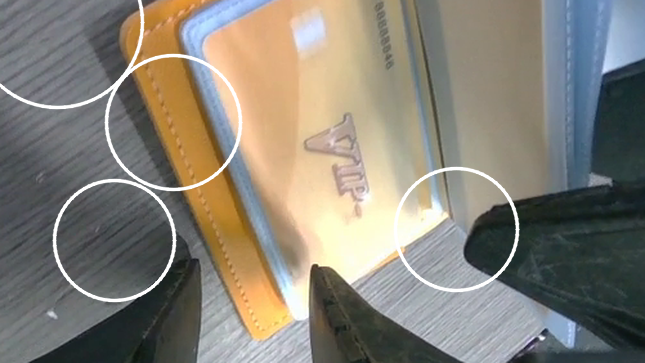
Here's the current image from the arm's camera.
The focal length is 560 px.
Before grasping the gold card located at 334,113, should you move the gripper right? yes
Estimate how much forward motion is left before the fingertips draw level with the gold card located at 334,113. 1 in
